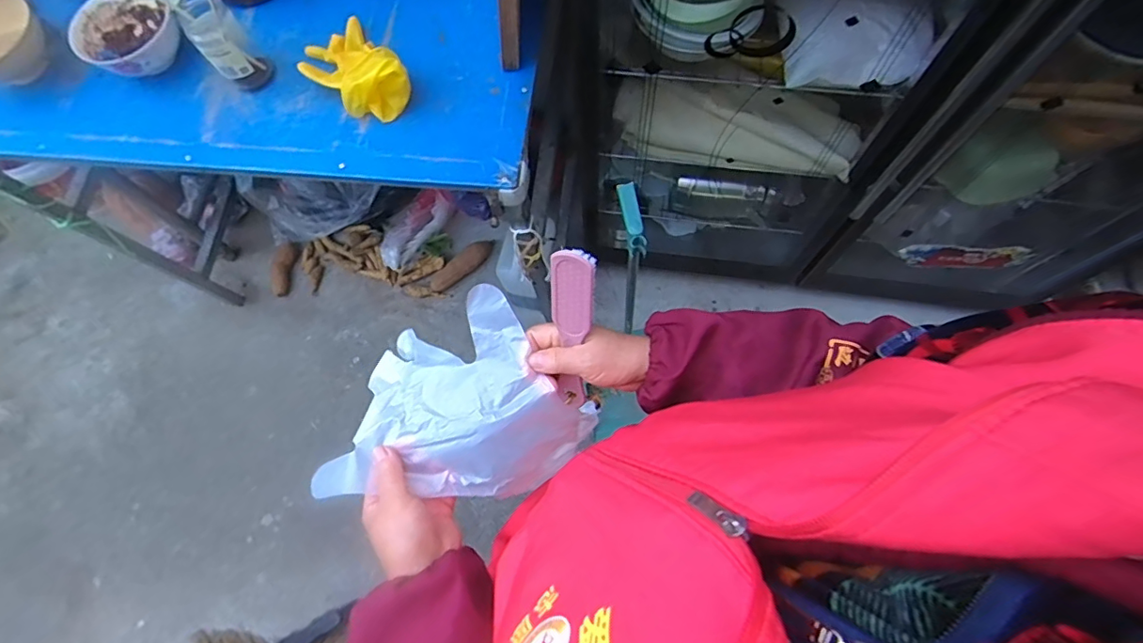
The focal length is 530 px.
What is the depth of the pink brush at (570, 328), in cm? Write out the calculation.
Opposite edges: (574, 249), (567, 403)
Physical size across the line of sight ≈ 13.0 cm
Apparent size = √((574 - 567)² + (403 - 249)²) = 154 px
Distance from the camera = focal length × physical size / apparent size = 530 × 13.0 / 154 = 44.7 cm
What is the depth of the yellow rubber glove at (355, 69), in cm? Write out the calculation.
Opposite edges: (307, 45), (391, 122)
Physical size across the line of sight ≈ 16.4 cm
Apparent size = √((391 - 307)² + (122 - 45)²) = 114 px
Distance from the camera = focal length × physical size / apparent size = 530 × 16.4 / 114 = 76.2 cm
